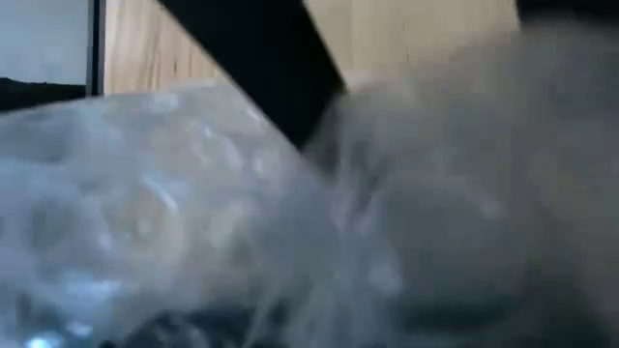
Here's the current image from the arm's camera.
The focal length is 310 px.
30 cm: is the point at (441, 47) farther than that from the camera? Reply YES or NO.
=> NO
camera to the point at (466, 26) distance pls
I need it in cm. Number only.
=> 15.1
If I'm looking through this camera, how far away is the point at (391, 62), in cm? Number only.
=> 16.1
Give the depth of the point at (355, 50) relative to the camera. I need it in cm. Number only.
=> 16.7
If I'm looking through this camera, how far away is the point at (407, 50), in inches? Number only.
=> 6.3
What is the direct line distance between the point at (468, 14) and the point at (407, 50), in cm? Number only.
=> 3.2
